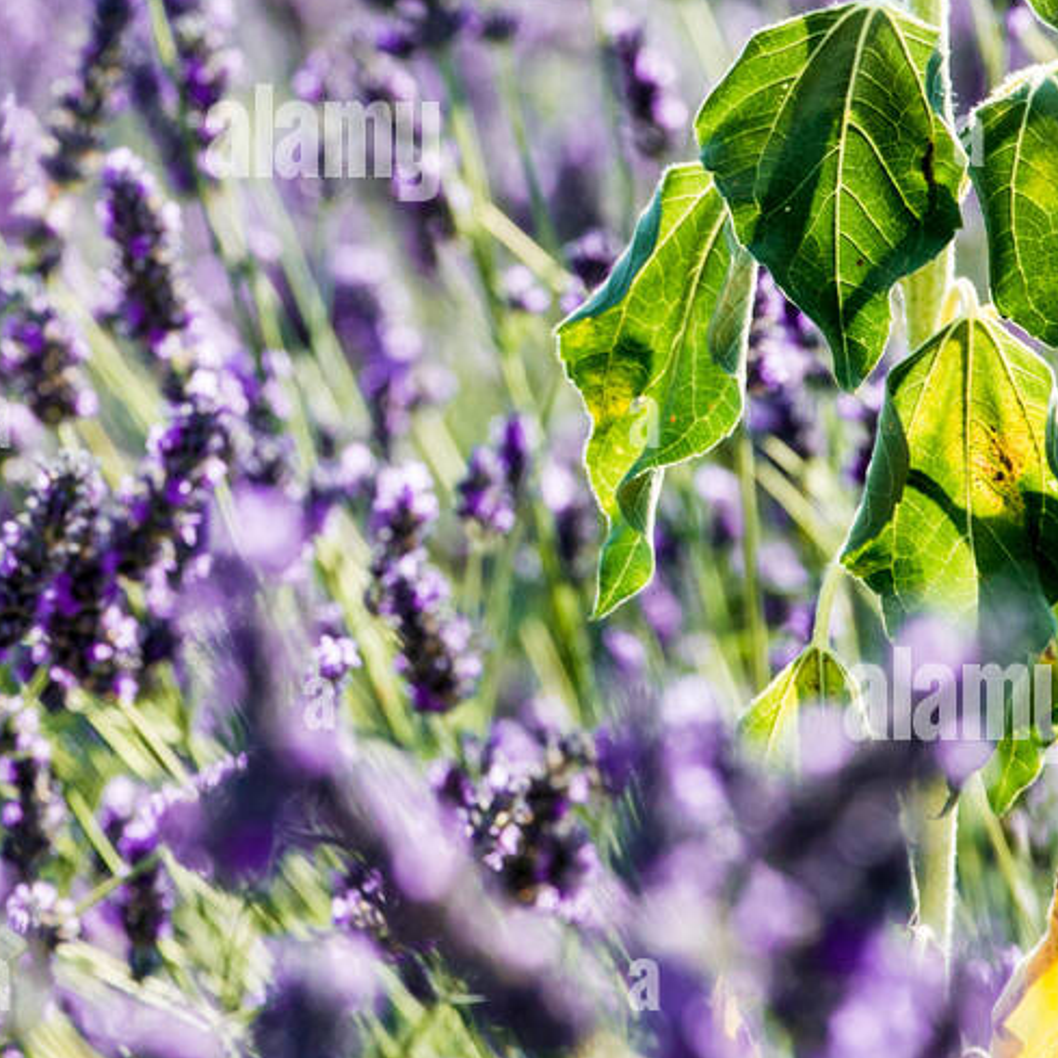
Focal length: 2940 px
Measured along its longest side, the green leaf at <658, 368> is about 97 millimeters.
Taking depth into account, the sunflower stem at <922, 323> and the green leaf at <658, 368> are 68 millimeters apart.
